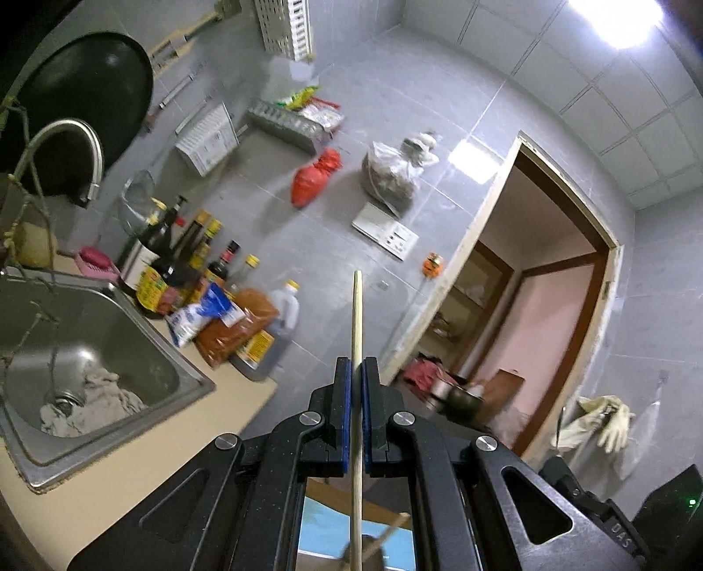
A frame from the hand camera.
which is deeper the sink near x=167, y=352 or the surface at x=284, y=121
The surface at x=284, y=121 is deeper.
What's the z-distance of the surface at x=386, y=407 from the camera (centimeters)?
Estimated at 9 centimeters.
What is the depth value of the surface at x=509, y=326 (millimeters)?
Somewhere near 1736 millimeters.
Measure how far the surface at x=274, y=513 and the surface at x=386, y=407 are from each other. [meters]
My estimate is 0.06 meters.
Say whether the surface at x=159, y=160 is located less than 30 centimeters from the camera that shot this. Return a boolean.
false
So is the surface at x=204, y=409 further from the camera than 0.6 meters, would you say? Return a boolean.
false
